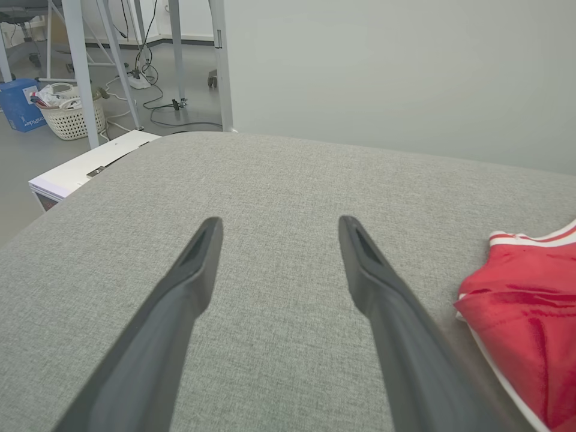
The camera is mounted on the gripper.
Q1. How far off is pixel column 217, row 389 from whoever took this picture? Answer in centimeters. No need to be exact.
A1. 16

Q2. Depth reading at pixel column 46, row 183? Answer in centimeters. No need to be exact.
A2. 62

Q3. Find the distance between pixel column 336, row 297 and the camera. Answer in centimeters. No need to be exact.
A3. 20

Q4. Depth comparison between pixel column 278, row 338 and pixel column 145, row 98: which is farther?
A4. pixel column 145, row 98

Q5. Of pixel column 5, row 23 and pixel column 327, row 210, which sits deeper in the scene?
A5. pixel column 5, row 23

